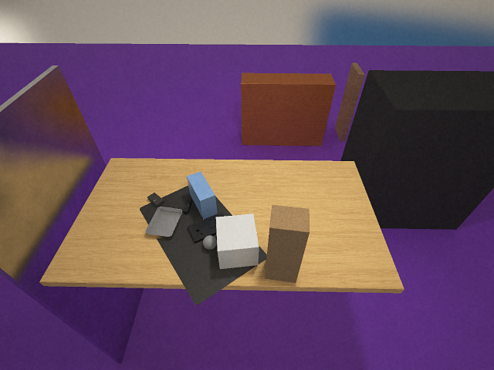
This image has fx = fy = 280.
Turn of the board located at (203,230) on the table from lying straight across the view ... 29 degrees
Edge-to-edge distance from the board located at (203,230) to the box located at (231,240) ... 0.009 m
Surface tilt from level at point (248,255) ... 90 degrees
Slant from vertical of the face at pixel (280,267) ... 0 degrees
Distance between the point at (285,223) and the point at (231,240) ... 0.204 m
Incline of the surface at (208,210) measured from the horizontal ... 90 degrees
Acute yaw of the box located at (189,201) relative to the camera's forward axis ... 5 degrees
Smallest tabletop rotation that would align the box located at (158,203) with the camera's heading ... 48 degrees
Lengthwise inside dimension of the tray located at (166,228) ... 0.113 m
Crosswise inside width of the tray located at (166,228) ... 0.087 m
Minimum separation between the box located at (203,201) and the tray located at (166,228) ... 0.053 m
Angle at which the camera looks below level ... 45 degrees
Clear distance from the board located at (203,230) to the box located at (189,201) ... 0.054 m
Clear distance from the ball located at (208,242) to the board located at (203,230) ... 0.013 m
